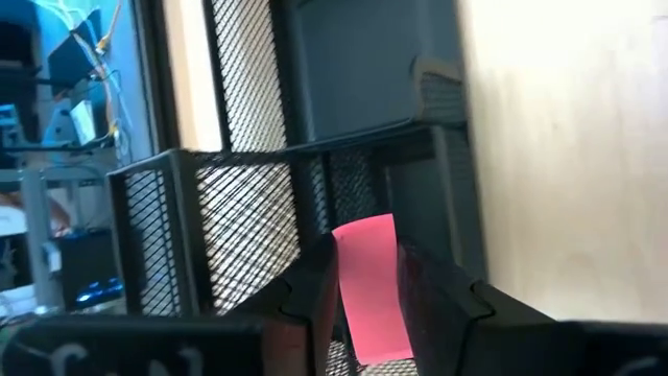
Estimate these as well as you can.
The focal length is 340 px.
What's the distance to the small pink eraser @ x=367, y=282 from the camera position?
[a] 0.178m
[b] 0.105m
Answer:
b
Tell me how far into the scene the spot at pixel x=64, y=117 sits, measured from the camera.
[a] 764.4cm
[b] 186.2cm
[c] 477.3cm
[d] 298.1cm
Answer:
d
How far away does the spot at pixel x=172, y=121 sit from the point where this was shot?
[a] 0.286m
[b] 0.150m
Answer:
a
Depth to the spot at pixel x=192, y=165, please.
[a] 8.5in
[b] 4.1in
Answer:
b
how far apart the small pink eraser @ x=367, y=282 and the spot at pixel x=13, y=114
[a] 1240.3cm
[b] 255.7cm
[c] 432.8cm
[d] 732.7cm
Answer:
c
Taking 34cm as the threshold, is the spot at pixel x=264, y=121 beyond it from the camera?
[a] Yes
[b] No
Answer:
b
